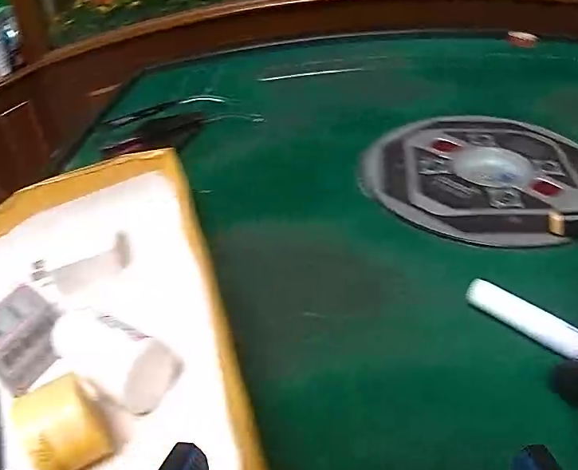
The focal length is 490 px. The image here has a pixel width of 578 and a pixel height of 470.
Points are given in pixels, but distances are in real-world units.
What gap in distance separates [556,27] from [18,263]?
4.661 ft

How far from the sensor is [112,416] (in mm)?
208

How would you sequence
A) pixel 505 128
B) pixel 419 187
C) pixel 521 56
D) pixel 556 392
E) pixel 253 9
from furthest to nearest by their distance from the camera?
pixel 253 9
pixel 521 56
pixel 505 128
pixel 419 187
pixel 556 392

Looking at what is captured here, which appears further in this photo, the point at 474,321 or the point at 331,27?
the point at 331,27

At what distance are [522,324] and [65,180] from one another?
30.3 centimetres

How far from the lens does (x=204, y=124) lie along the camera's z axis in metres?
0.473

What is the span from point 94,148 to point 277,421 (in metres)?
0.392

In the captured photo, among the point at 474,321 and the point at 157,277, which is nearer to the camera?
the point at 474,321

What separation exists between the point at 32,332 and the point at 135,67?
124.4 cm

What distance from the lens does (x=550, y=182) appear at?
314mm

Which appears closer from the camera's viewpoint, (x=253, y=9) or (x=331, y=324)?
(x=331, y=324)

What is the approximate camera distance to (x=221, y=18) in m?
1.235

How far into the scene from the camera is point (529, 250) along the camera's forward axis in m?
0.260

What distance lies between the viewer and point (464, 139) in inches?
14.85

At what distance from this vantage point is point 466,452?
0.169 m

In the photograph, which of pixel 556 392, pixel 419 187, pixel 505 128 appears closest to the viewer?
pixel 556 392

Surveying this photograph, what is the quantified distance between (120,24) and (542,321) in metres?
1.398

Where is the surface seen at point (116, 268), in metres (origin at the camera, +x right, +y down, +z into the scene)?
(-0.107, 0.018, 0.290)

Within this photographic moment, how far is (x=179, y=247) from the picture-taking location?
30.5cm

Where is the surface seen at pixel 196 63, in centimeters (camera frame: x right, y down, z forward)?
(-14.1, -25.6, 69.0)

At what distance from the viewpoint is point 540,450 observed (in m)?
0.093

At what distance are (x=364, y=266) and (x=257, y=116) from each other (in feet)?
0.833

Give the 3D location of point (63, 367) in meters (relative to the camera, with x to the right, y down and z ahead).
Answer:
(-0.123, 0.065, 0.237)
